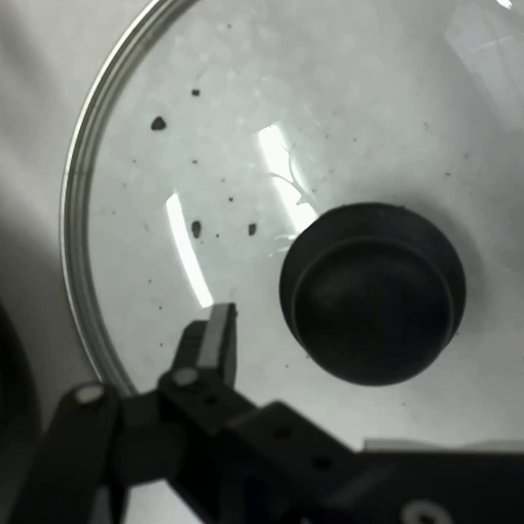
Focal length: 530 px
- How far should the jaws open to grab the knob at (374,299) (millimetres)?
- 61 mm
